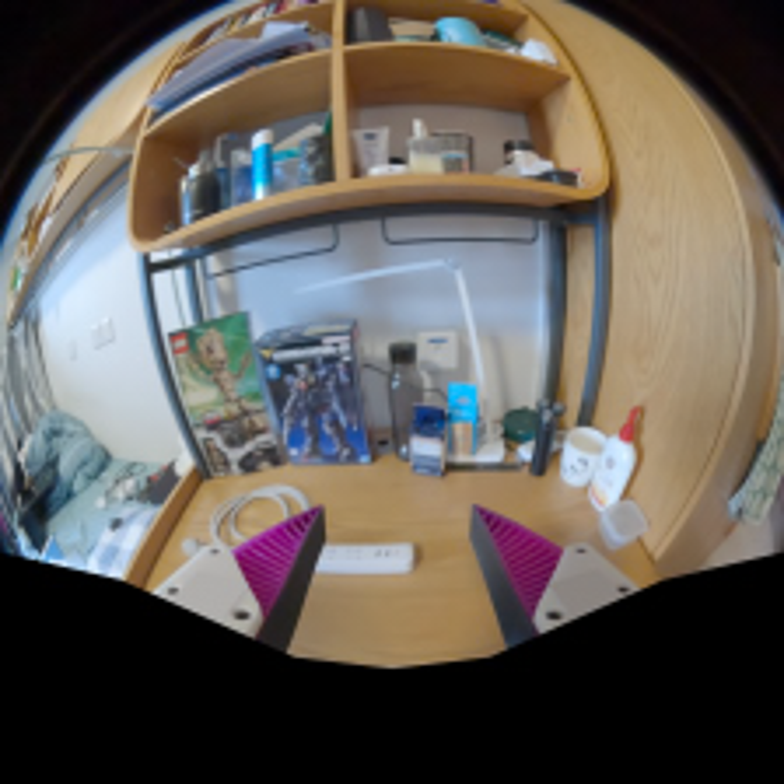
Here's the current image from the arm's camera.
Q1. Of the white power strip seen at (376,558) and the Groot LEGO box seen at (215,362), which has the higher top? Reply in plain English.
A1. It's the Groot LEGO box.

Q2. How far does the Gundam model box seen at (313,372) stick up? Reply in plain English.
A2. It's 31 cm tall.

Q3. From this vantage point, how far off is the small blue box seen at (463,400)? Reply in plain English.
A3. About 57 cm from the camera.

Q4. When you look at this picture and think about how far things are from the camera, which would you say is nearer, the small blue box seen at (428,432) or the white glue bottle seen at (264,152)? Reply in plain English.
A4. The white glue bottle is the nearer one.

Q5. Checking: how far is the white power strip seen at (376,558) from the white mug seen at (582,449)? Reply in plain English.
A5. Roughly 41 cm.

